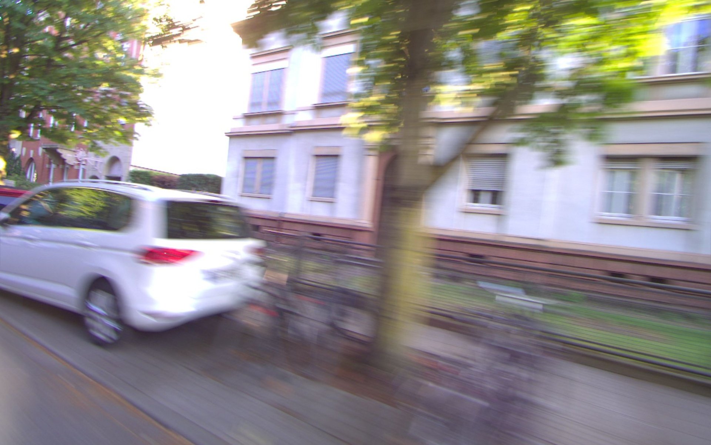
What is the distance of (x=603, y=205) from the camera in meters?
9.75

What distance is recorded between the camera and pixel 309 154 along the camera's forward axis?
1422 centimetres

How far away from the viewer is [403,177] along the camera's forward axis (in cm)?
345

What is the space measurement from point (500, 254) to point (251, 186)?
10924mm

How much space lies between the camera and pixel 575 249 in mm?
9749

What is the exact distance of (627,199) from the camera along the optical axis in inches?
378

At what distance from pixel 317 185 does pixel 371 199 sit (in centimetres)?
246

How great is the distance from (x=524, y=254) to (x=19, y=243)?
10.4 m

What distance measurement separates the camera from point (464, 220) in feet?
36.4

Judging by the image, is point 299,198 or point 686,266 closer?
point 686,266

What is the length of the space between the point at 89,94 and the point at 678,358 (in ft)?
46.0

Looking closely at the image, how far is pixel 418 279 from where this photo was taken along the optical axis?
3606 millimetres

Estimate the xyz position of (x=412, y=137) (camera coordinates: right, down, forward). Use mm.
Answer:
(500, -834, 3319)

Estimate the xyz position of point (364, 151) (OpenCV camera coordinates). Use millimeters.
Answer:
(260, -2748, 12964)

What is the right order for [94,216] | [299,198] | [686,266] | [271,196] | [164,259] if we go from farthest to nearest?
[271,196] > [299,198] > [686,266] > [94,216] > [164,259]

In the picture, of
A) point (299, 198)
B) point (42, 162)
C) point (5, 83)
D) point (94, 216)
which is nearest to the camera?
point (94, 216)

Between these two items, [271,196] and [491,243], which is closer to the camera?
[491,243]

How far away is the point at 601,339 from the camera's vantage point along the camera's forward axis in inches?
206

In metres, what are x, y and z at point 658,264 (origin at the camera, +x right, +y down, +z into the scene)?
(7.25, 0.74, 8.79)

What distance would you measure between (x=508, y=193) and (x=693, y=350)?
229 inches

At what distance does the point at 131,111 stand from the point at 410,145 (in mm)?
10748

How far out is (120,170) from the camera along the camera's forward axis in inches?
879

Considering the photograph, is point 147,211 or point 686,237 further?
point 686,237
